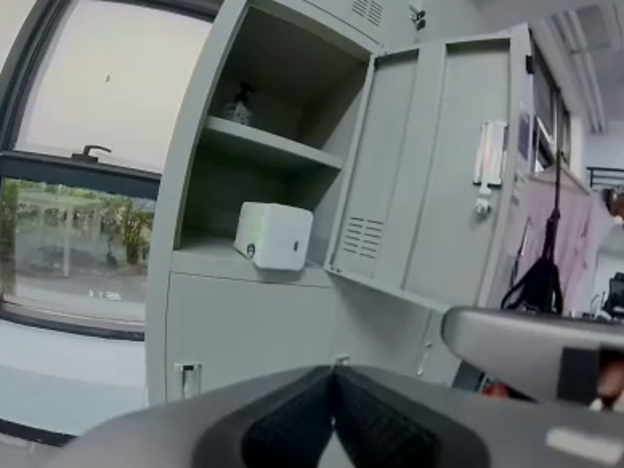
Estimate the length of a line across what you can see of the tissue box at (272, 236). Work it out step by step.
Actual size ≈ 9.5 cm
Edge pixels: (266, 270), (278, 204)
Size in the image = √((278 - 266)² + (270 - 204)²) = 67 px
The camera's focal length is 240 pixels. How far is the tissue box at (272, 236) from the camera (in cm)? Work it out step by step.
Distance = focal length × actual size / size in the image = 240 × 9.5 / 67 = 34.0 cm
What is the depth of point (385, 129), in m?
0.362
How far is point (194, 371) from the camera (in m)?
0.328
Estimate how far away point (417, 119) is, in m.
0.319
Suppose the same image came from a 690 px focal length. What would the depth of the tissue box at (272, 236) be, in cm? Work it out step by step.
Distance = focal length × actual size / size in the image = 690 × 9.5 / 67 = 97.8 cm
